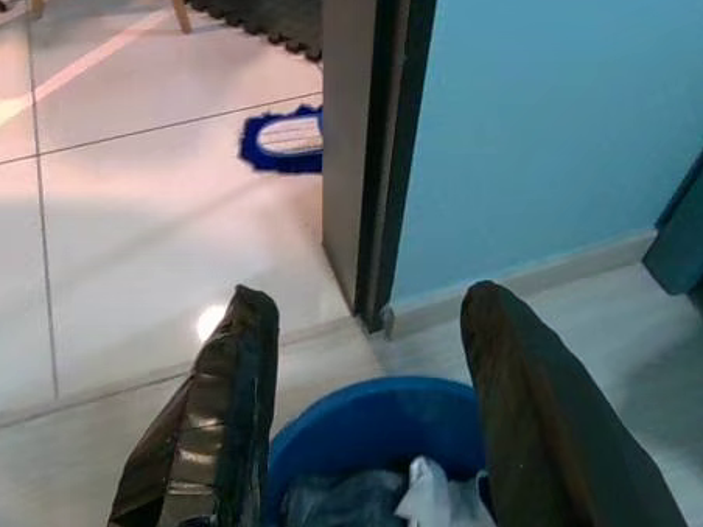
Is it the point at column 260, row 28 or the point at column 61, row 185 that's closer to the camera?
the point at column 61, row 185
Find the distance between the point at column 277, row 188 and the camera. In inches, please. No need to be exact.
about 42 inches
Looking at this photo, is the point at column 510, row 526 farther from the camera than the point at column 279, row 101? (Y/N)
N
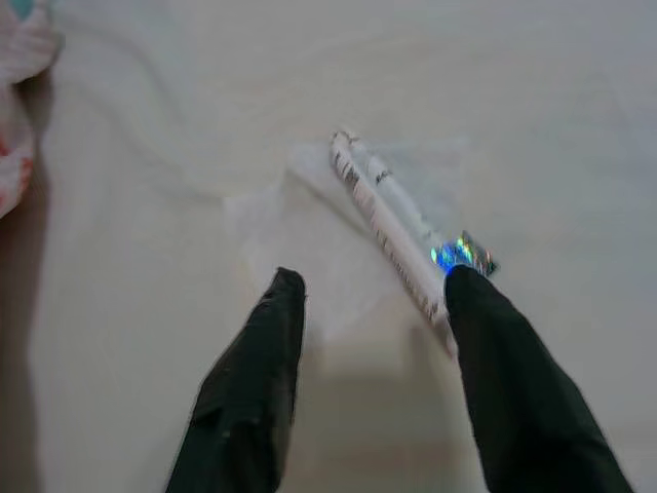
Is it the point at column 222, row 119 or the point at column 522, row 273 that's closer to the camera?
the point at column 522, row 273
Find the distance between the point at column 553, row 21 and the camera. In inches, please. No need to be exact.
about 10 inches
Looking at this photo, is the point at column 640, row 157 farther from the camera than the point at column 508, row 28? (Y/N)
N
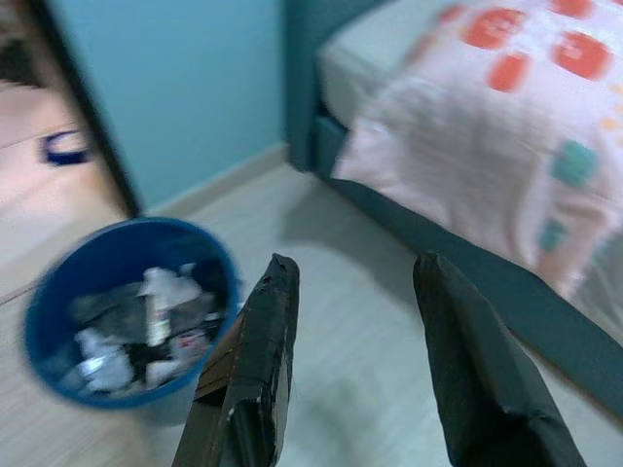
Is it the point at column 567, row 218 or the bin at column 59, row 293 that's closer to the camera?
the point at column 567, row 218
Find the distance between the point at column 477, row 350 and the camera. In inches, please. No need to be exact.
about 3 inches
Looking at this photo, is the point at column 562, row 106 farther from the camera than the point at column 446, row 269? (Y/N)
Y
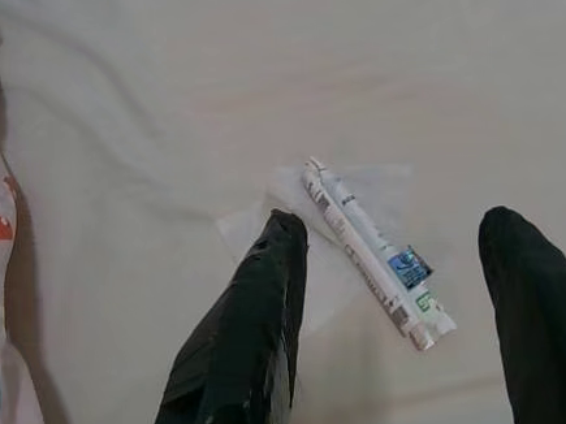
Is it the point at column 55, row 86 or the point at column 436, row 381 that's closer to the camera?
the point at column 436, row 381
Find the distance between the point at column 8, row 350 and the camera. In inches, please. No need to be exact.
about 13 inches
Looking at this photo, is the point at column 64, row 89 farther from the camera than the wrapper at column 372, row 254? (Y/N)
Y
